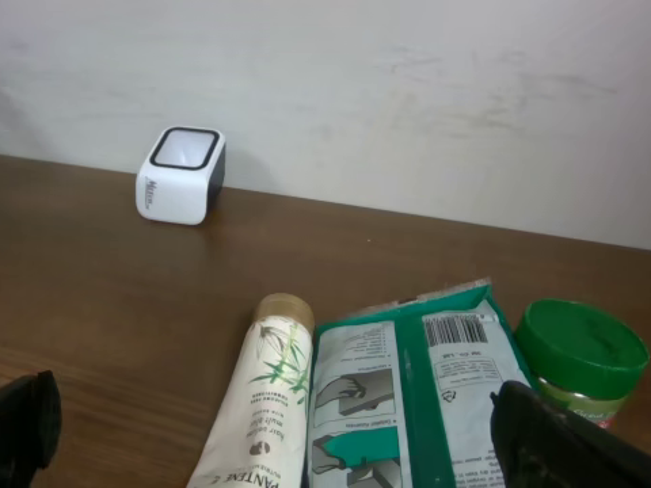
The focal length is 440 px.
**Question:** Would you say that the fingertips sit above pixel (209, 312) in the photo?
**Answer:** no

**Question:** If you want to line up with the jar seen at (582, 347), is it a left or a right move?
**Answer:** right

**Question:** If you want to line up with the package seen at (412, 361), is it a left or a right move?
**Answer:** right

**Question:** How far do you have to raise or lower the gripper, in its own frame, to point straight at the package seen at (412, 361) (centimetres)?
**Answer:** down: 12 centimetres

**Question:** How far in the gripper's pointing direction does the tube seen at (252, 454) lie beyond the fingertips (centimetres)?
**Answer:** 10 centimetres

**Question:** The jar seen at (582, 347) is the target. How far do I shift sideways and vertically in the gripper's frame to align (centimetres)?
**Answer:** right: 18 centimetres and down: 9 centimetres

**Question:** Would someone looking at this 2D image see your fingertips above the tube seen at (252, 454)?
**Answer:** yes

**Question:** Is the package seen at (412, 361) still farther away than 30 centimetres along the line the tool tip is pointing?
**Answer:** no

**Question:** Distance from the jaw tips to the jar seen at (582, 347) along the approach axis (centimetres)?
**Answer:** 14 centimetres

